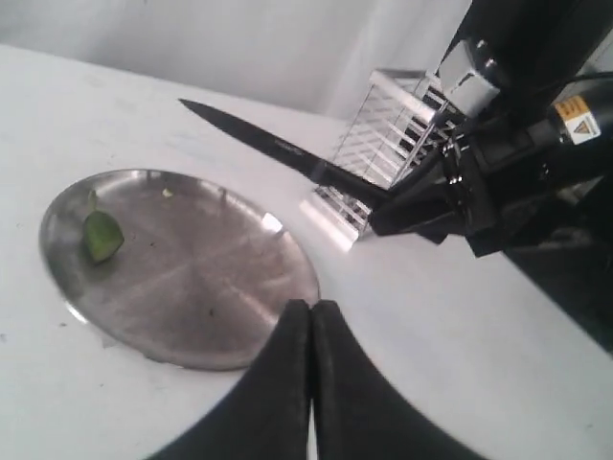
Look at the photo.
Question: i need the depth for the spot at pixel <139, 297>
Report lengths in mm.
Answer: 405 millimetres

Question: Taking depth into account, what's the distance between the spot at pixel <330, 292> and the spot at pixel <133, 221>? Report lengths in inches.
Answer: 8.9 inches

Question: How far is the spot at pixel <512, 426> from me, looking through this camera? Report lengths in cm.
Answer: 49.6 centimetres

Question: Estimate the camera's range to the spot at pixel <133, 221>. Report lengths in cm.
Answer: 47.5 centimetres

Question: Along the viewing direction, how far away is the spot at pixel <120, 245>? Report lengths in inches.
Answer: 16.6 inches

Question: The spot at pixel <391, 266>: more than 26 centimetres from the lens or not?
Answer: yes

